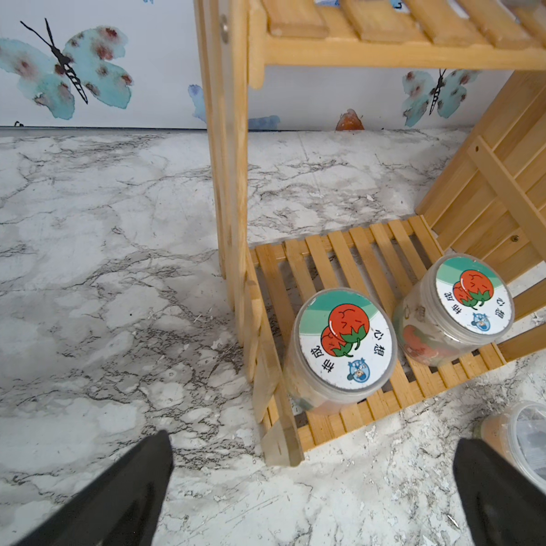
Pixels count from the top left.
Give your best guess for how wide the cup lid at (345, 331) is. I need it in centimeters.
7.5 cm

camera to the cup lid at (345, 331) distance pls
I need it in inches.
9.3 in

